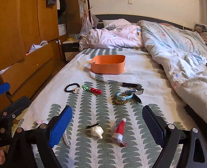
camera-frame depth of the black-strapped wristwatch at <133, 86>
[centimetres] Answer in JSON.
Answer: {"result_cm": 41.7}
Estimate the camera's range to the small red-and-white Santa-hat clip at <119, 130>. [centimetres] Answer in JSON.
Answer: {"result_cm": 22.8}
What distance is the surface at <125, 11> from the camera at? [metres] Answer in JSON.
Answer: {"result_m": 1.309}
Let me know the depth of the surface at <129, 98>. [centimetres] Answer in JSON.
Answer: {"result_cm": 34.5}
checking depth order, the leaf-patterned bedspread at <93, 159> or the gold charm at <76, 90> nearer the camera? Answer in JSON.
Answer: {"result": "leaf-patterned bedspread"}
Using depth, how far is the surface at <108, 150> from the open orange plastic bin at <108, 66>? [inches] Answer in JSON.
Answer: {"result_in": 15.4}
